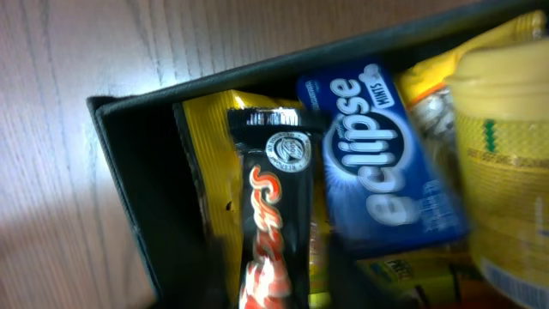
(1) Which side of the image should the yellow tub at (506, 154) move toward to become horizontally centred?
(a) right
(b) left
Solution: b
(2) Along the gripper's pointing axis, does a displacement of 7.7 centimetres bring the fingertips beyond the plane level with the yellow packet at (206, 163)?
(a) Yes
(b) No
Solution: a
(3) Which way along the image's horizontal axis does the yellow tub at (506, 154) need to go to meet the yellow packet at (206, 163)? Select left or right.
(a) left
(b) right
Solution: a
